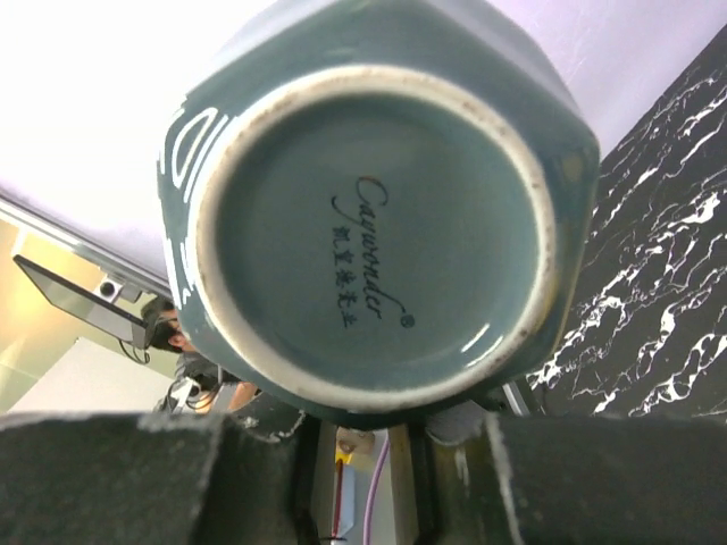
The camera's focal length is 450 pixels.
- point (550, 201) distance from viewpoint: 7.7cm
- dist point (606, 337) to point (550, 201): 52.0cm
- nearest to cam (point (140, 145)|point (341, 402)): point (341, 402)
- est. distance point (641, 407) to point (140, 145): 78.6cm
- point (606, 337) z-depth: 52.4cm
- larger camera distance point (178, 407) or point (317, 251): point (178, 407)
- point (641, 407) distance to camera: 44.4cm
